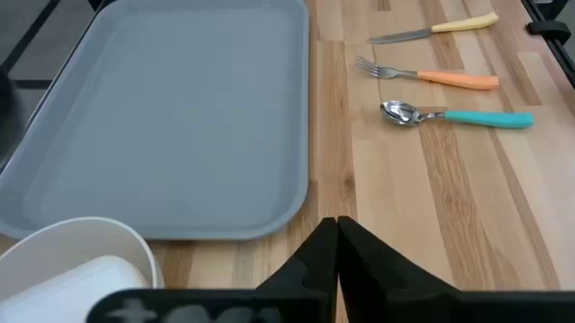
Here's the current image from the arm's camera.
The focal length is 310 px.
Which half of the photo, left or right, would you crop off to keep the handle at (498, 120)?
left
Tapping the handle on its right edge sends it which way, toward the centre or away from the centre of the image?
toward the centre
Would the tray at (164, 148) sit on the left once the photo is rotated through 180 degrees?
no
